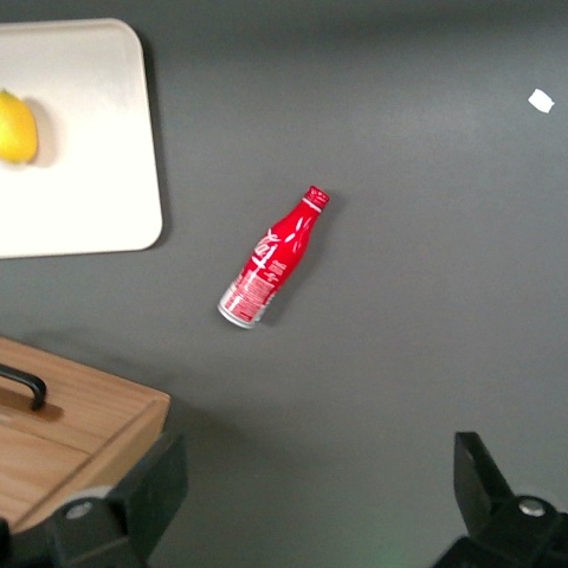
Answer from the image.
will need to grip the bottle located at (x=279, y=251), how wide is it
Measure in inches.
2.0 inches

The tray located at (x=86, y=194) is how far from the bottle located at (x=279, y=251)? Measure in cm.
25.9 centimeters

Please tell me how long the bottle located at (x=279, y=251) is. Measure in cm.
18.7 centimeters

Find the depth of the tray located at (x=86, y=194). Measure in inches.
22.2 inches

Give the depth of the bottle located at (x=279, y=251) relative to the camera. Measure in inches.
20.7 inches

